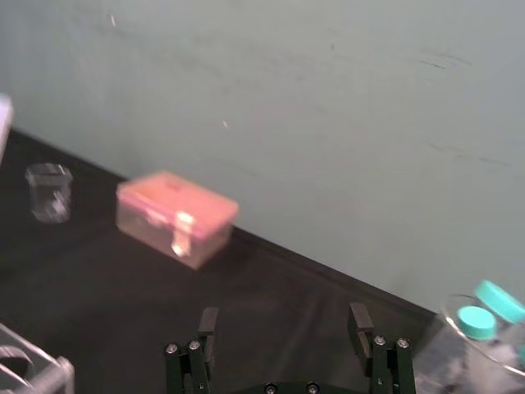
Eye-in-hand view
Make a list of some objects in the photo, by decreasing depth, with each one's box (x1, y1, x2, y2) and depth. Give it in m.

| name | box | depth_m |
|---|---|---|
| clear beaker | [25, 163, 73, 223] | 0.342 |
| clear plastic container | [116, 172, 239, 269] | 0.337 |
| clear plastic container | [413, 296, 525, 394] | 0.231 |
| bottle with teal cap | [457, 305, 497, 341] | 0.219 |

